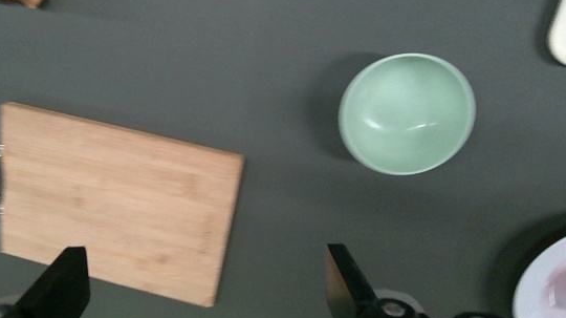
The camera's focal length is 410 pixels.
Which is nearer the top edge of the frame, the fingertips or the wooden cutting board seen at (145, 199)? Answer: the wooden cutting board seen at (145, 199)
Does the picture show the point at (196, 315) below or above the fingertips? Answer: below
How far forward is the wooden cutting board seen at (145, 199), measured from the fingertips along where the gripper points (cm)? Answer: 38.1
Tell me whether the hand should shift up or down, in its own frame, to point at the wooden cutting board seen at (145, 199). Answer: down
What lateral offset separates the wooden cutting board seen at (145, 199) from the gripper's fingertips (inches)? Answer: left 4.4
